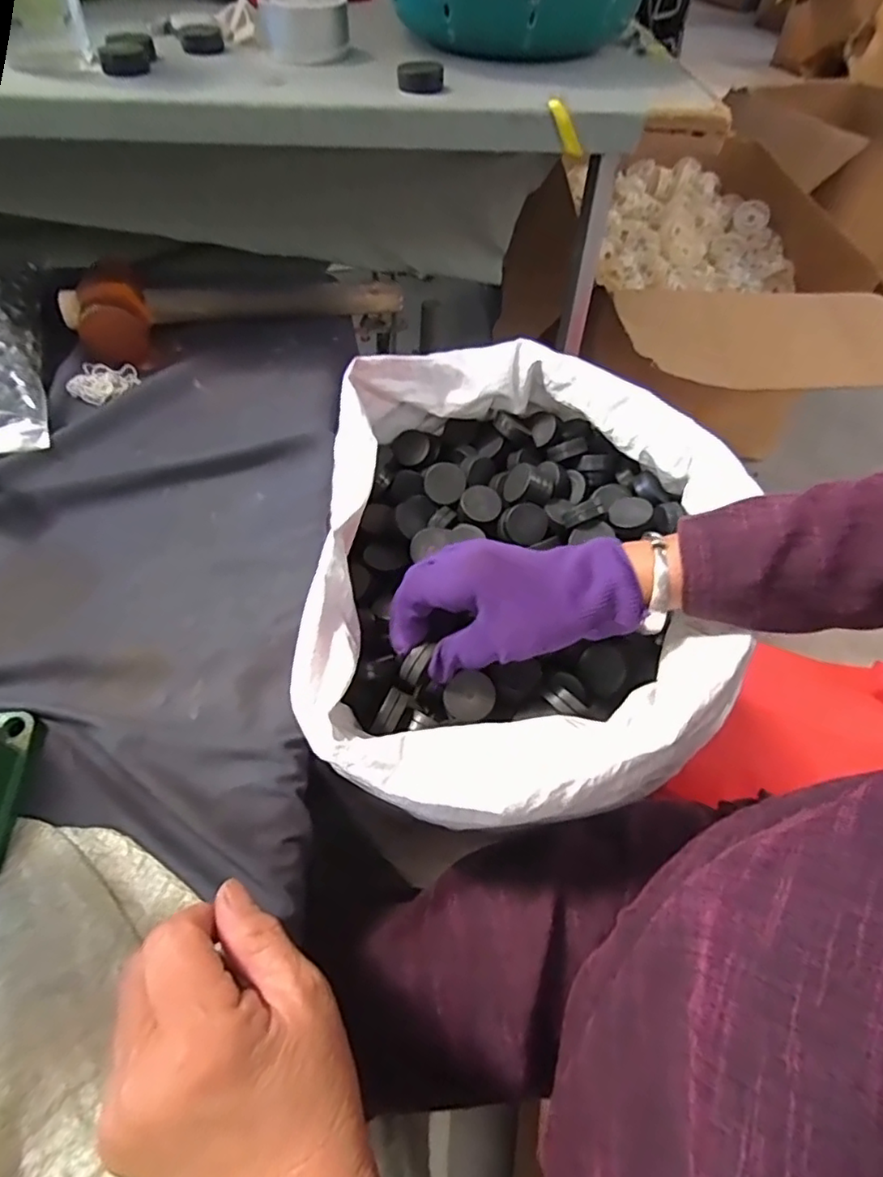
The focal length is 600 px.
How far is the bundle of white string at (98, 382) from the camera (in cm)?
50.2
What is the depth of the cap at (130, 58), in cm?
43.8
